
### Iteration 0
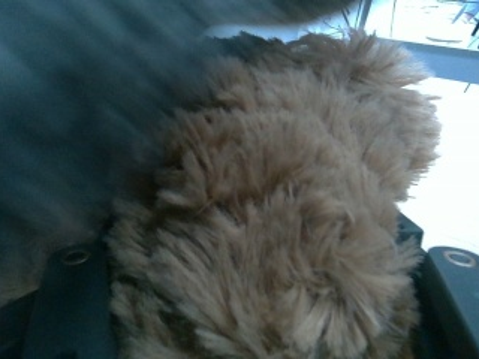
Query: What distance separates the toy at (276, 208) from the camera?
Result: 6.6 cm
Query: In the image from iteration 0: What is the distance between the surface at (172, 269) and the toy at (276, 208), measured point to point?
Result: 2.4 cm

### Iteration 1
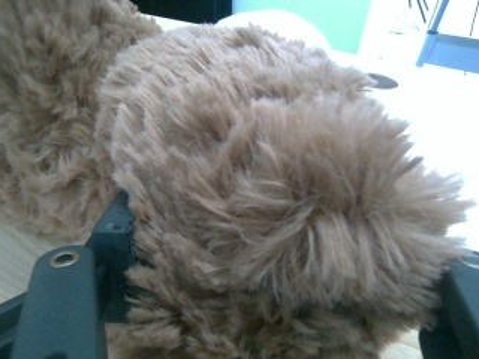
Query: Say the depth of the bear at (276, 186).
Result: 6.7 cm

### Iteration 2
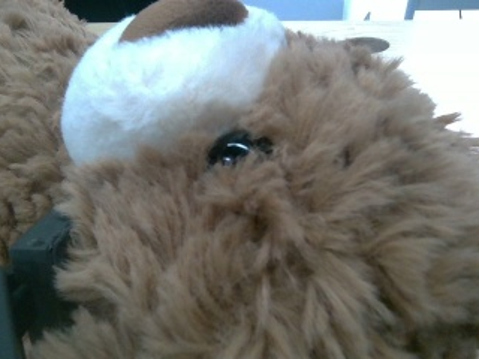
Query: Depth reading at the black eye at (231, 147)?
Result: 7.2 cm
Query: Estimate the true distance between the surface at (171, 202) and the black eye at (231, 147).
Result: 1.8 cm

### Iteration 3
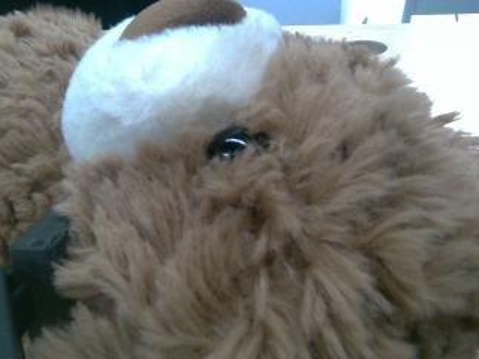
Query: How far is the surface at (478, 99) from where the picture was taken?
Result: 24.6 cm
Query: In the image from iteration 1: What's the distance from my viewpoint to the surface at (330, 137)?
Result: 7.0 cm
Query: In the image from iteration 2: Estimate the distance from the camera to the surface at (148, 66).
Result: 7.5 cm
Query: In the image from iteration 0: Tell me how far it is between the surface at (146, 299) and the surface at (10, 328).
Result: 2.5 cm
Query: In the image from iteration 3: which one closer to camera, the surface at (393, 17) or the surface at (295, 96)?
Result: the surface at (295, 96)
